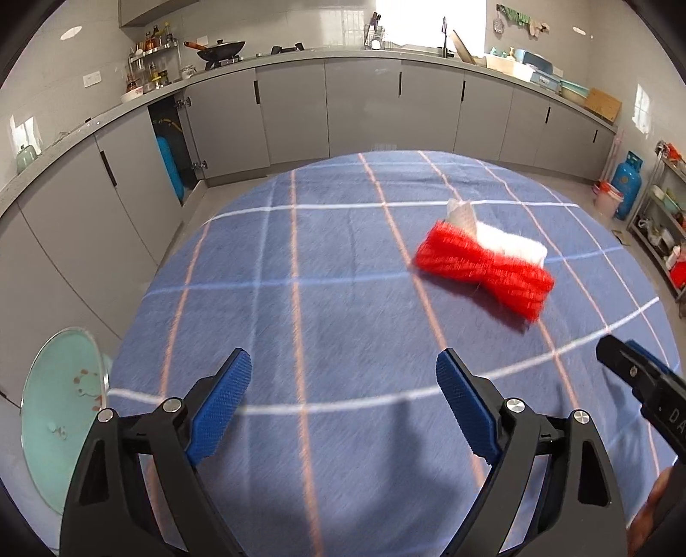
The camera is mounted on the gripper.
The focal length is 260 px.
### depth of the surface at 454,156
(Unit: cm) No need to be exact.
Looks like 34 centimeters.

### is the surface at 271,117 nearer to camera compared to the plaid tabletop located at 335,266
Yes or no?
no

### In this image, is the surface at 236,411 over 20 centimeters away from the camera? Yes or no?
no

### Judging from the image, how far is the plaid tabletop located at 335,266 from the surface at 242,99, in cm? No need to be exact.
150 centimeters or so.

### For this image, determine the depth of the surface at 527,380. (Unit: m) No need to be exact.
The depth is 0.14 meters.

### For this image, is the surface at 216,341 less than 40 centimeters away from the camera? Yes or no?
yes

